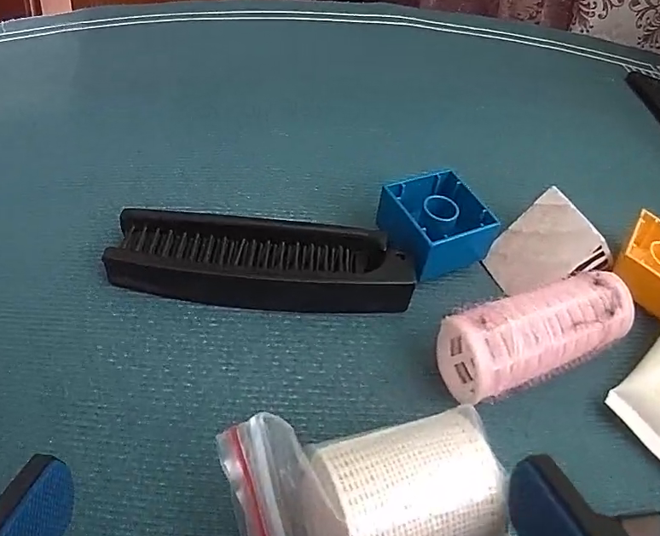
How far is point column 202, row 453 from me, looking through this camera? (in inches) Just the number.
5.3
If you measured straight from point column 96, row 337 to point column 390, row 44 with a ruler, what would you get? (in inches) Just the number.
11.1
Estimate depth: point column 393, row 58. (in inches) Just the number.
12.7
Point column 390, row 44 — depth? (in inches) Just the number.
13.4
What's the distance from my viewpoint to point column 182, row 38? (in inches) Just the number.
12.7
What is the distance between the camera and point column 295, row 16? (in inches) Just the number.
14.3
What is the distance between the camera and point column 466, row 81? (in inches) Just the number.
12.3
